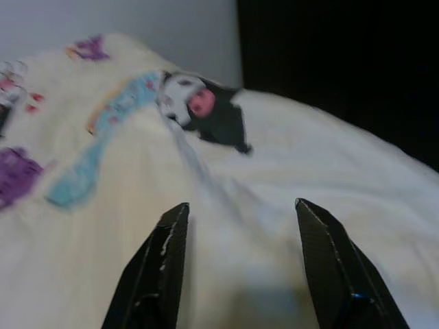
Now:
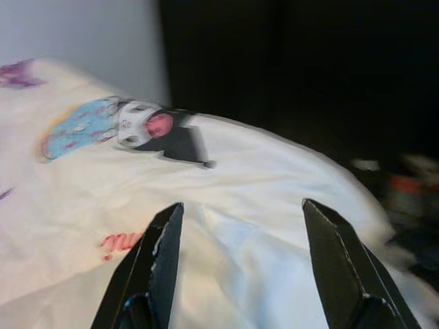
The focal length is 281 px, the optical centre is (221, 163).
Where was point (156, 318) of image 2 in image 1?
on the gripper
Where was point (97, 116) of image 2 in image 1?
[144, 91]
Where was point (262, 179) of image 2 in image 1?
[306, 173]
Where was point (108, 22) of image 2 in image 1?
out of view
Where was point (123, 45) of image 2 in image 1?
[193, 14]
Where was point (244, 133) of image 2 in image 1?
[294, 115]
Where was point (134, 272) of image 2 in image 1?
on the gripper
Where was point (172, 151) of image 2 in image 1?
[211, 134]
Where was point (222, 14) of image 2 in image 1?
out of view
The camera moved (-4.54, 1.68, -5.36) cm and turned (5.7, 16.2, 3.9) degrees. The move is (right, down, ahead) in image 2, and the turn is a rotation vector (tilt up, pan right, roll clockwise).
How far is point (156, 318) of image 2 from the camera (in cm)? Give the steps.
Same point in image 1: it moves with the camera, so can't triangulate
Depth ~ 7.1 cm
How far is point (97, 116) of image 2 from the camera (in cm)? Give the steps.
Same point in image 1: (144, 91)
Lens distortion: small
With the camera's turn undone = (144, 91) rotated by (-5.7, -16.2, -3.9) degrees = (47, 122)
Disparity in x = 47 - 97 = -50 px
Pixels from centre = 47 - 221 = -174 px
Depth = (focal length * move right - pixels from centre * move ahead) / disparity = (281 * (-4.54) - (-174) * (-5.36)) / (-50) = (-1275.74 - 932.64) / (-50) = -2208.38 / (-50) = 44.2 cm
